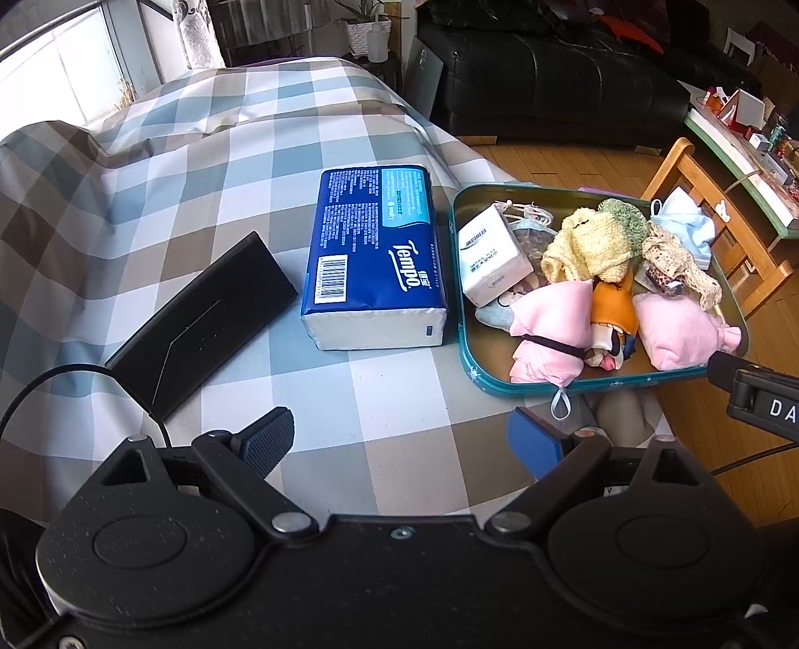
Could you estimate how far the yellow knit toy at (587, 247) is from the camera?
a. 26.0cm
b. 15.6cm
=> a. 26.0cm
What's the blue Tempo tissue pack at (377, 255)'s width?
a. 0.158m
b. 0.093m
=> b. 0.093m
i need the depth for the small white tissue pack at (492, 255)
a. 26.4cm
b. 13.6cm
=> a. 26.4cm
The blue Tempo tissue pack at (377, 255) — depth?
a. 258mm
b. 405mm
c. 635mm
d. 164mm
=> a. 258mm
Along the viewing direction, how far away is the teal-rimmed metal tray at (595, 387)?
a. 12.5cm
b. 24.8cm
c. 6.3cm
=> b. 24.8cm
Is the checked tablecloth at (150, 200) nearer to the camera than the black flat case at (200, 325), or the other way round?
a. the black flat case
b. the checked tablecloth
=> a. the black flat case
